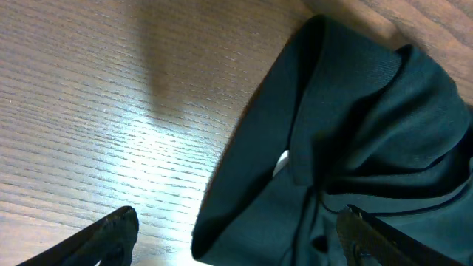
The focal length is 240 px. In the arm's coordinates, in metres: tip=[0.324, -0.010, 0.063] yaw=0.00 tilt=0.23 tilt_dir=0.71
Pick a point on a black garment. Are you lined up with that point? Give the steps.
Black garment: at (358, 106)
Going straight down, the gripper lands at: (218, 150)
Offset right in the image ≈ 0.094 m
Offset up in the image ≈ 0.031 m
Image right, in the arm's axes = (cos(yaw), sin(yaw)) = (cos(0.00), sin(0.00)) = (1.000, 0.000)
Image up, in the arm's axes = (-sin(yaw), cos(yaw)) = (0.000, 1.000)
Move = offset right · image right + offset up · image up = 0.094 · (1.000, 0.000) + 0.031 · (0.000, 1.000) = (0.094, 0.031) m
Target = tip + move = (0.324, -0.010) + (0.094, 0.031) = (0.418, 0.021) m
Distance to move = √(0.094² + 0.031²) = 0.099 m
Lined up (within 0.02 m)? 0.099 ≥ 0.02, so no
